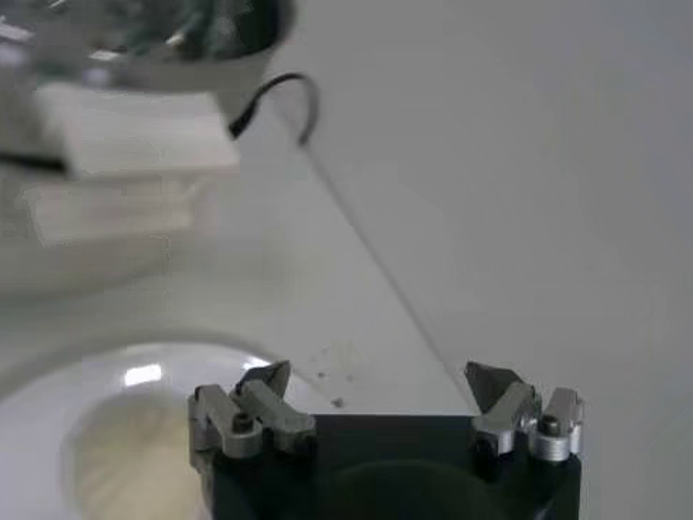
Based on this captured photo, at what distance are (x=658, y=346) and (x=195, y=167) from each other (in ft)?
1.21

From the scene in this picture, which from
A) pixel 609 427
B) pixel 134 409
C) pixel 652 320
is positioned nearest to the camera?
pixel 134 409

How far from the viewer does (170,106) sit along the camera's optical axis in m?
0.21

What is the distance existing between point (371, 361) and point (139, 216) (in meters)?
0.27

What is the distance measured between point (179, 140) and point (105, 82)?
3.7cm

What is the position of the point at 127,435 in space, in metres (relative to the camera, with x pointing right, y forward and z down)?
(-0.144, 0.306, 0.116)

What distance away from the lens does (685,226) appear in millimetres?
333

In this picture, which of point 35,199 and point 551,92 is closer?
point 35,199

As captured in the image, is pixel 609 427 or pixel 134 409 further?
pixel 609 427

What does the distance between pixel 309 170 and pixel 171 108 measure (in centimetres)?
32.9

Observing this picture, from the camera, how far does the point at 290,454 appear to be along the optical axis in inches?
5.68

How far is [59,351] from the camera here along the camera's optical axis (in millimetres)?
302

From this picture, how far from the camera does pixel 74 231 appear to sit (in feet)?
0.77

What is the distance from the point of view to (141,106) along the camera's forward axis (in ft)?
0.68

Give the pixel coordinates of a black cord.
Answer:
(246,119)

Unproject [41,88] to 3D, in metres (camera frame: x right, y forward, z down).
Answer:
(-0.127, 0.195, -0.072)

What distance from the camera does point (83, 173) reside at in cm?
19.3

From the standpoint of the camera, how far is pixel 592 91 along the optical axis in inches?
14.38
